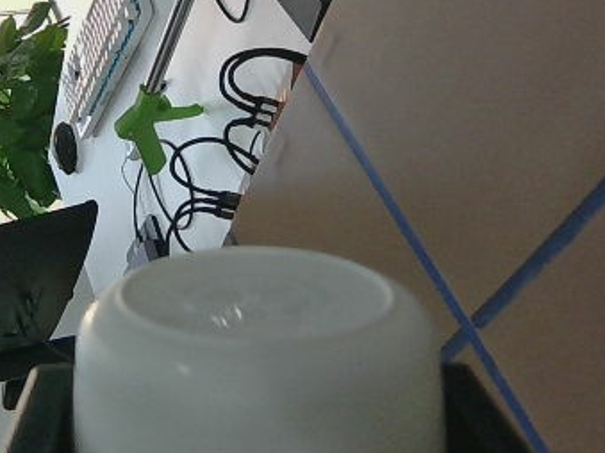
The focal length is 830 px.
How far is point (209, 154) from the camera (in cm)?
100.6
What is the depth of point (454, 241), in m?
0.535
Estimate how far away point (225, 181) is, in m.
0.972
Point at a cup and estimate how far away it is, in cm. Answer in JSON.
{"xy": [257, 389], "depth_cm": 10.9}
